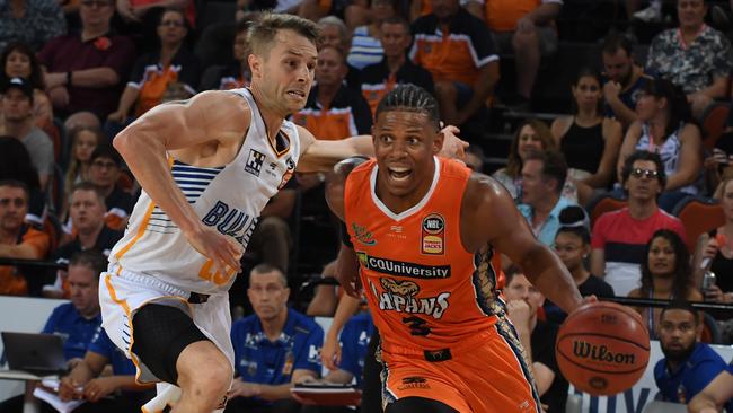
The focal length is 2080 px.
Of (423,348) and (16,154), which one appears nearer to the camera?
(423,348)

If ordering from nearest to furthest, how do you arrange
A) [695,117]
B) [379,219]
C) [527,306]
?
[379,219], [527,306], [695,117]

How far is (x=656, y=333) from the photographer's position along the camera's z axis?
45.5ft

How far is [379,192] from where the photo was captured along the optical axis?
9143 millimetres

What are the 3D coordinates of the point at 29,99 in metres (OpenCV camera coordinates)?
(-2.92, -0.92, 18.07)

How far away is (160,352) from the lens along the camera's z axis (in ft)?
28.1

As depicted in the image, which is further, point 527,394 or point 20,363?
point 20,363

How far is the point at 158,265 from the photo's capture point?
29.8ft

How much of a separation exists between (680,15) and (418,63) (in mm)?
2432

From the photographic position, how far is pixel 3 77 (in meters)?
18.9

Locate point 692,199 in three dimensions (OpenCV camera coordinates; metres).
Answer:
(2.41, -0.05, 15.42)

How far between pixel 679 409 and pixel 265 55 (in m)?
4.66

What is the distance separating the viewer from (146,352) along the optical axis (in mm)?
8725

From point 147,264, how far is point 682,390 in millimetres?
4842

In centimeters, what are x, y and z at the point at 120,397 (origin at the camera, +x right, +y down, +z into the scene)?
(-167, 130, 1414)

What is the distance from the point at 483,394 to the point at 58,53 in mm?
11926

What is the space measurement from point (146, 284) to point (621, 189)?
24.7 ft

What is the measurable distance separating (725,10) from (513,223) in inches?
432

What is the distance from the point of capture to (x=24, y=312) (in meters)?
15.1

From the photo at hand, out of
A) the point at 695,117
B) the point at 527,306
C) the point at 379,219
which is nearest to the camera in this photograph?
the point at 379,219

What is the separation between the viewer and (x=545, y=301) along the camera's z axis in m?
13.9

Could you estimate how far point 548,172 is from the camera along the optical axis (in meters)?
15.3

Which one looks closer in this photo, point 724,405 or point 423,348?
point 423,348
